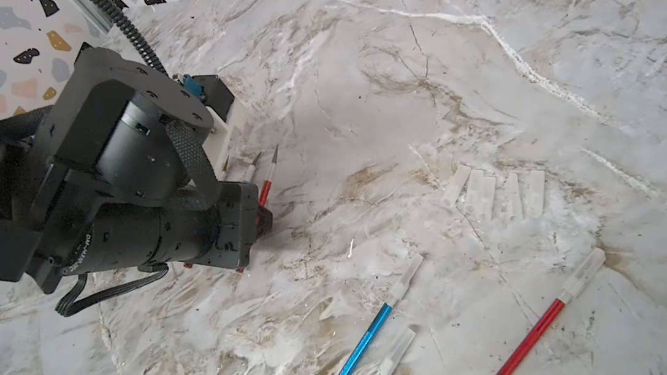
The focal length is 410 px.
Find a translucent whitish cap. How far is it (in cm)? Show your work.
Position in the image: (400, 288)
Edges: (388, 304), (421, 256)
Size in pixels = √((421 − 388)² + (304 − 256)²) = 58 px
Real size ≈ 4.8 cm
Depth = focal length × real size ÷ size in pixels = 410 × 4.8 ÷ 58 = 33.9 cm
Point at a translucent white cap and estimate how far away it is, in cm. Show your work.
Position in the image: (592, 262)
Edges: (562, 300), (601, 250)
Size in pixels = √((601 − 562)² + (300 − 250)²) = 63 px
Real size ≈ 4.7 cm
Depth = focal length × real size ÷ size in pixels = 410 × 4.7 ÷ 63 = 30.6 cm
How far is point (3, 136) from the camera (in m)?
0.232
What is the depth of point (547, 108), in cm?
38.9
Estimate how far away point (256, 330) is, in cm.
38.7
